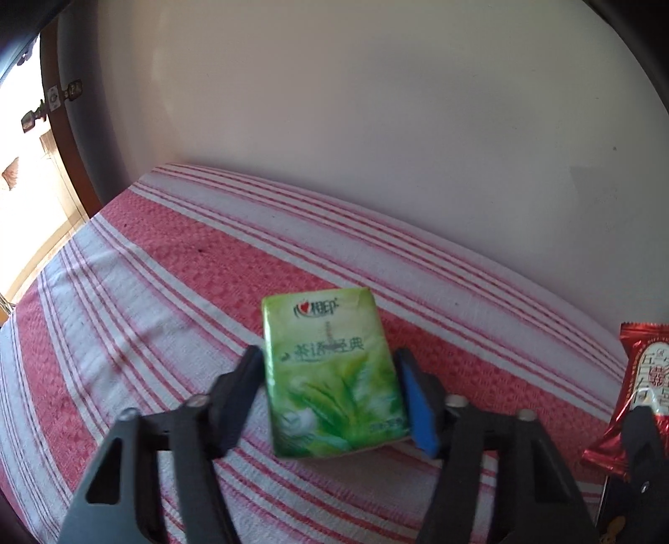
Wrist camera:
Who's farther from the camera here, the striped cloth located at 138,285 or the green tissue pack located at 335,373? The striped cloth.
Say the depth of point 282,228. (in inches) Depth: 7.3 in.
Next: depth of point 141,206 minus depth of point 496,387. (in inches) Roughly 3.9 in farther from the camera.
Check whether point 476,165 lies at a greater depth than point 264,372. Yep
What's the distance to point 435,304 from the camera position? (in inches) 5.8 in, roughly.
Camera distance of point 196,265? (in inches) I'd estimate 6.3 in.
